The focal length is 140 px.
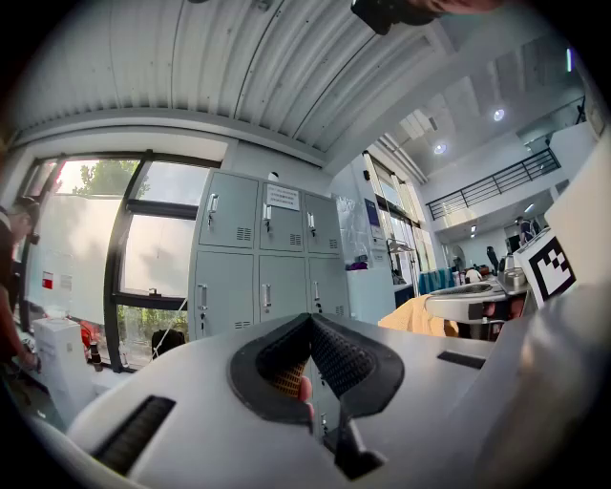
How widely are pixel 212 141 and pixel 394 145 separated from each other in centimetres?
538.4

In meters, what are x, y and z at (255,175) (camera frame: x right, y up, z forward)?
(-0.505, 0.685, 1.312)

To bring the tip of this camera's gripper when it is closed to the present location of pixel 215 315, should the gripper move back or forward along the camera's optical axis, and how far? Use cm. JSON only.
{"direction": "forward", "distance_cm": 41.3}

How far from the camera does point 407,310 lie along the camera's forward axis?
165 mm

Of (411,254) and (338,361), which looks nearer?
(338,361)

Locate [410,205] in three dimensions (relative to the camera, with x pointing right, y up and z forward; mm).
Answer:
(3999, 1470, 4756)

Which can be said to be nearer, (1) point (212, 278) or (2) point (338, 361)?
(2) point (338, 361)

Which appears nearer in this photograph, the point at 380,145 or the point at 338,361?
the point at 338,361

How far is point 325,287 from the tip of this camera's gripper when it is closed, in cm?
77.7

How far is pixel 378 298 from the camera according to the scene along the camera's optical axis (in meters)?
0.97

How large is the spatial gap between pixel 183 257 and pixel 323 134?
2.01 metres

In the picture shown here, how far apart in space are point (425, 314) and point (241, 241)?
71.5 cm

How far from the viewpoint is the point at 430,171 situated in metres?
4.98

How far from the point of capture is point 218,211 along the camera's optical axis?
2.109 feet

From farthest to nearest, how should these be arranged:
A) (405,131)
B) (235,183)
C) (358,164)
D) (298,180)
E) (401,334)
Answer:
1. (405,131)
2. (358,164)
3. (298,180)
4. (235,183)
5. (401,334)

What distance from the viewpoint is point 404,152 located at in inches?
162.26

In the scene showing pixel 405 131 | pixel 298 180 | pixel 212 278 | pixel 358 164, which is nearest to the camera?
pixel 212 278

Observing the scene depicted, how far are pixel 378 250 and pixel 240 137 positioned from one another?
233.1cm

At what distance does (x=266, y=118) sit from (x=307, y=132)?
513mm

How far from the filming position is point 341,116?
128.9 centimetres

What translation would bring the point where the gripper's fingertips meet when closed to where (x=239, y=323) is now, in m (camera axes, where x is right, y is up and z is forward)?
(-0.309, -0.304, 0.456)

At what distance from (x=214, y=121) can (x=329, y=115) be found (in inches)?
48.46

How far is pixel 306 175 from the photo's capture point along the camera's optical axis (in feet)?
5.53

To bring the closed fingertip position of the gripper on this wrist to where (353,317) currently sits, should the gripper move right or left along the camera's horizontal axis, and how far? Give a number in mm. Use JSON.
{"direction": "right", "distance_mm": 309}

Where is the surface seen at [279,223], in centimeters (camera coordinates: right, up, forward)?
(-15.3, 11.4, 80.5)

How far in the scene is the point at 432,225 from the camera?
5.07 metres

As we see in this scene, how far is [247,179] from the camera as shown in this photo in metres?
0.77
